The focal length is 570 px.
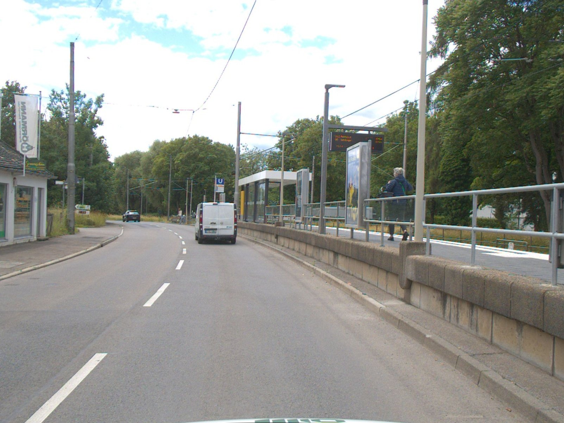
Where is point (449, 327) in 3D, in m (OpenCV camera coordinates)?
(2.06, 1.36, 7.05)

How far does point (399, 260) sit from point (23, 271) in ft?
30.9

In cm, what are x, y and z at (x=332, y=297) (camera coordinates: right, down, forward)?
(93, 152, 1061)

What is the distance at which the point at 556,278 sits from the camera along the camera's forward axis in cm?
592

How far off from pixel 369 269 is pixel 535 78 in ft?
67.3

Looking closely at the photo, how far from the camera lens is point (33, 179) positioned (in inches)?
897

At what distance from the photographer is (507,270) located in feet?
21.9

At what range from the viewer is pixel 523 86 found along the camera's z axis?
26981 millimetres

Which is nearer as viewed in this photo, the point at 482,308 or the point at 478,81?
the point at 482,308

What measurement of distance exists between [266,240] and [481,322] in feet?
73.9

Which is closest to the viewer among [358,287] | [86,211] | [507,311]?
[507,311]

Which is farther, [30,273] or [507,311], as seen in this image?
[30,273]

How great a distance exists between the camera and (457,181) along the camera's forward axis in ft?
139

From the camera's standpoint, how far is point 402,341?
7000 mm

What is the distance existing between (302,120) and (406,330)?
72.2m

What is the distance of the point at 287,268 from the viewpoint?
53.1ft

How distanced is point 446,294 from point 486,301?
139cm

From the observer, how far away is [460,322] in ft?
23.6

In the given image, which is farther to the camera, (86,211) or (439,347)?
(86,211)

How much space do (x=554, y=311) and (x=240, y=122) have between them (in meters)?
39.5

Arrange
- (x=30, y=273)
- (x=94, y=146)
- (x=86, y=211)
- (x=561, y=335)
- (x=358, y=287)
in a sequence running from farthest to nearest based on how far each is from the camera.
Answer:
(x=94, y=146), (x=86, y=211), (x=30, y=273), (x=358, y=287), (x=561, y=335)

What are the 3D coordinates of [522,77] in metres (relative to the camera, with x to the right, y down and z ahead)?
(11.40, -6.04, 27.15)

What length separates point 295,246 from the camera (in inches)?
842
